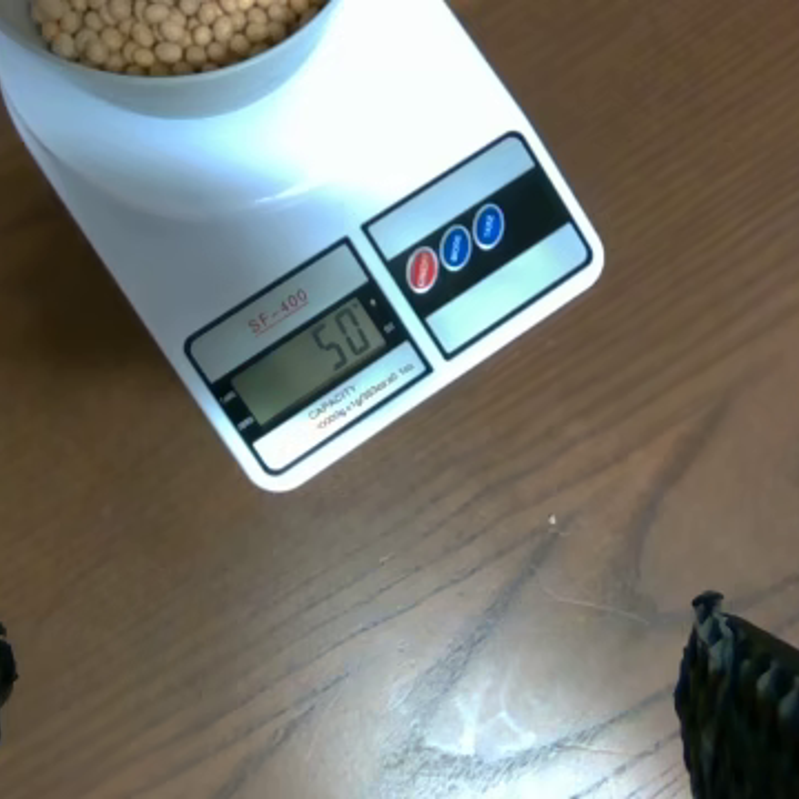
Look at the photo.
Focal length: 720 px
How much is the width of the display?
Approximately 0.019 meters
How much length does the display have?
Approximately 0.052 meters
